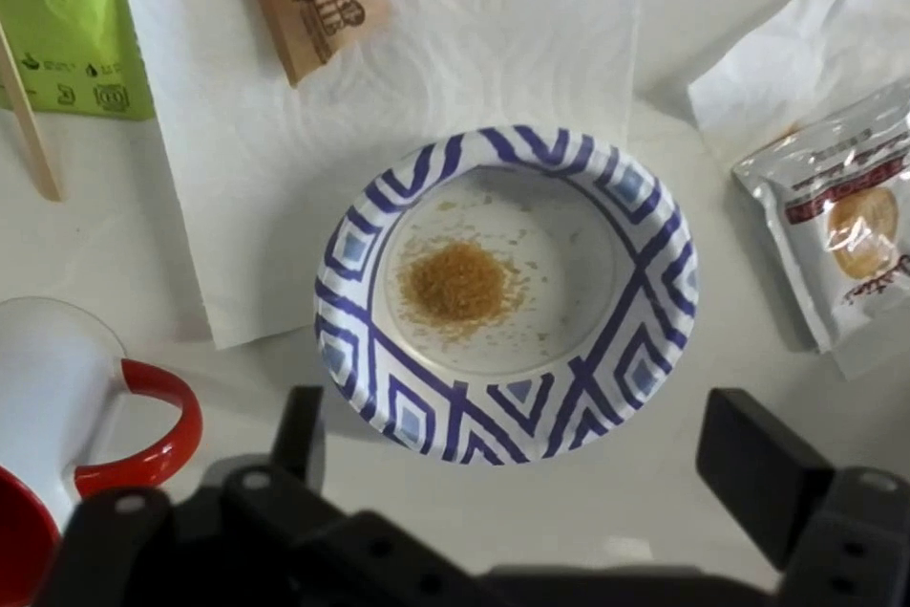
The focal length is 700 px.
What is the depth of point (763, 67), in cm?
25.9
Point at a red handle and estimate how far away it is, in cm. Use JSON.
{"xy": [151, 465], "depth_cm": 25.8}
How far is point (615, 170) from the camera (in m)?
0.24
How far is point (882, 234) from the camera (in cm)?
28.9
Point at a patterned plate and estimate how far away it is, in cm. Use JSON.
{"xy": [499, 395], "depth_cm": 32.6}
